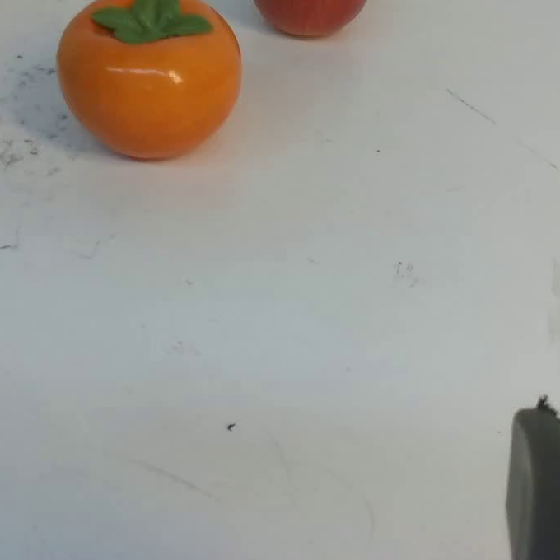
In this picture, how far from the camera is the persimmon in cm? Digits only.

32.1

gripper aperture needed for the persimmon in cm? Digits only.

8.1

